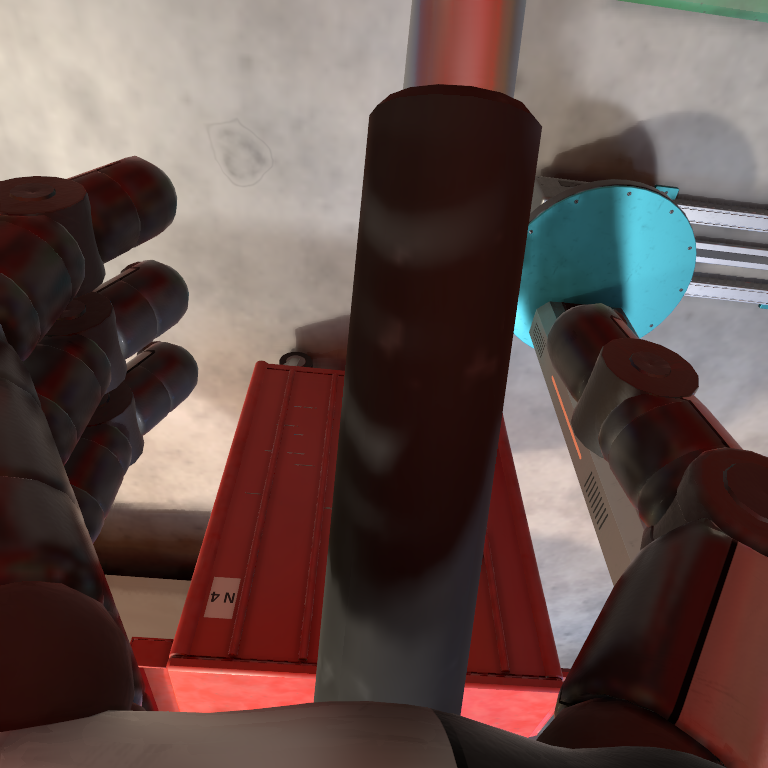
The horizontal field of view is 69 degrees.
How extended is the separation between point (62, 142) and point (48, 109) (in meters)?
0.072

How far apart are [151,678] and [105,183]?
123.5 cm

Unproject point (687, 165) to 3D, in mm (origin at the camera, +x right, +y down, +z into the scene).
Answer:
(727, -524, 1345)

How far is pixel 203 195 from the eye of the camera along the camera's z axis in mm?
1400

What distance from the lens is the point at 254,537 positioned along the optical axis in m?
1.140

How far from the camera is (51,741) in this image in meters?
0.034

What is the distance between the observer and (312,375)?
156.1cm

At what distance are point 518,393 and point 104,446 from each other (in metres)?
1.767

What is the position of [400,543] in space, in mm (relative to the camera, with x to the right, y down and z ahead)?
(3, 25, 88)

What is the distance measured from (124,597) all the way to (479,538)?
2320 mm

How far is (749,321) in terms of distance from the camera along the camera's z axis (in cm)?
163.0

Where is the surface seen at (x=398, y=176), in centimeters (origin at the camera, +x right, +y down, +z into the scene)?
(0.2, -3.1, 8.3)

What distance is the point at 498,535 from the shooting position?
1222 millimetres

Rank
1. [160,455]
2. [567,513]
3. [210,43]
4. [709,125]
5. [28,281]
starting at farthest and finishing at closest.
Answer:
[567,513]
[160,455]
[709,125]
[210,43]
[28,281]

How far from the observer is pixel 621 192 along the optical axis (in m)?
1.135

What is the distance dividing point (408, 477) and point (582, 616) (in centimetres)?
302.9

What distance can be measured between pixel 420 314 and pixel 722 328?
6.085 ft

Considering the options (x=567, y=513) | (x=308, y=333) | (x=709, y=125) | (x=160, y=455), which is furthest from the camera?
(x=567, y=513)

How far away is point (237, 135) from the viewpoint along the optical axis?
1.308m

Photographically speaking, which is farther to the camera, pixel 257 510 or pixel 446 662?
pixel 257 510

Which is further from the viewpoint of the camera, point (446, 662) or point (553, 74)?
point (553, 74)

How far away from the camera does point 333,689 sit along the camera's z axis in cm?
9.7

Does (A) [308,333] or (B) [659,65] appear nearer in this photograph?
(B) [659,65]
